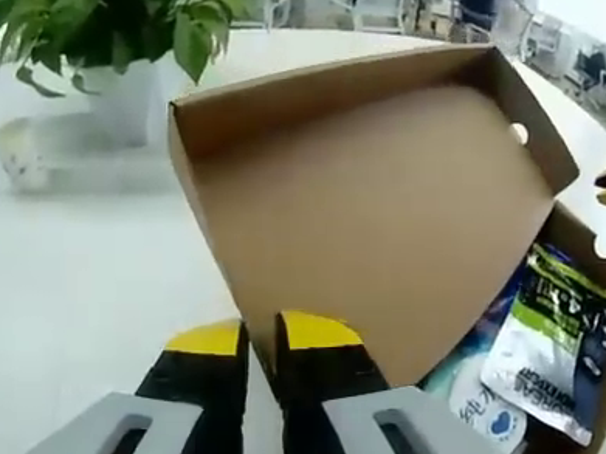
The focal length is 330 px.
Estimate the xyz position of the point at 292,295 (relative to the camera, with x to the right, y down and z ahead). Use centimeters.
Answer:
(-0.4, 3.0, 14.2)

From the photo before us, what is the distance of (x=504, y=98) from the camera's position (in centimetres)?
24.4

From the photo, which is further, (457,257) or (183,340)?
(457,257)

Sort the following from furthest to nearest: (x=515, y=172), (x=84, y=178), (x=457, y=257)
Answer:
(x=84, y=178) → (x=515, y=172) → (x=457, y=257)

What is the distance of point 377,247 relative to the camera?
0.163 meters

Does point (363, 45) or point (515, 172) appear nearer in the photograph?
point (515, 172)

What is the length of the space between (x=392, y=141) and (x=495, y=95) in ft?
0.494

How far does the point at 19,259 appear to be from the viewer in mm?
251

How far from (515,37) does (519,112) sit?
11.483 feet

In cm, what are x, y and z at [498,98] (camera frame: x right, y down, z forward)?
(18.5, -10.7, 24.8)

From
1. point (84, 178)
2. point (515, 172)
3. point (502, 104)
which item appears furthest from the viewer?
point (84, 178)

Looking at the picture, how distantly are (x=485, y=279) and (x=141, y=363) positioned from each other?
0.802 feet

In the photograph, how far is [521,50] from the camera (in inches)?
101.57

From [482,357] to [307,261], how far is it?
0.141 metres

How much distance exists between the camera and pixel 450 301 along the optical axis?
162mm

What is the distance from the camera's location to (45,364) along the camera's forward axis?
193 mm

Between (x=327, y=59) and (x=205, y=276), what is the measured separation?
0.579 meters

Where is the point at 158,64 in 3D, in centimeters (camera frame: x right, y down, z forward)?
(-16.5, -18.7, 32.2)

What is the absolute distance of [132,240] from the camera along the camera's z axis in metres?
0.294

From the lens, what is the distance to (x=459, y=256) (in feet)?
0.575

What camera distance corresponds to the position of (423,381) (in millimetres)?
189

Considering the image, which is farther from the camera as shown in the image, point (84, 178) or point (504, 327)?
point (84, 178)

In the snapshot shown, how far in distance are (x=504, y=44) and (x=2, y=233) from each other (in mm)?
3757
